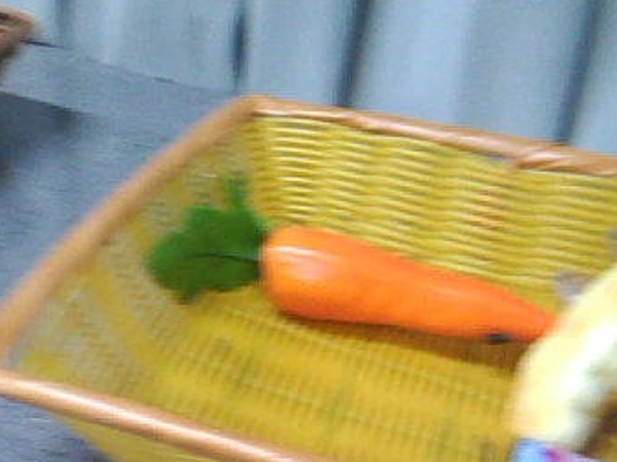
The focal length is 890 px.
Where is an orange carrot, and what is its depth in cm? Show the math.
Position in the image: (324, 274)
Edge pixels: (261, 266), (526, 300)
Apparent span = sqrt((526 - 261)**2 + (300 - 266)**2) = 267 px
True span ~ 12.0 cm
Distance = focal length * true span / apparent span = 890 * 12.0 / 267 = 40.0 cm
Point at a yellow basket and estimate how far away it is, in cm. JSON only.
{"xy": [367, 426], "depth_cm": 36.3}
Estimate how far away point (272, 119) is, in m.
0.495
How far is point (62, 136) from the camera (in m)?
0.596
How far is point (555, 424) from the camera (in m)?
0.342
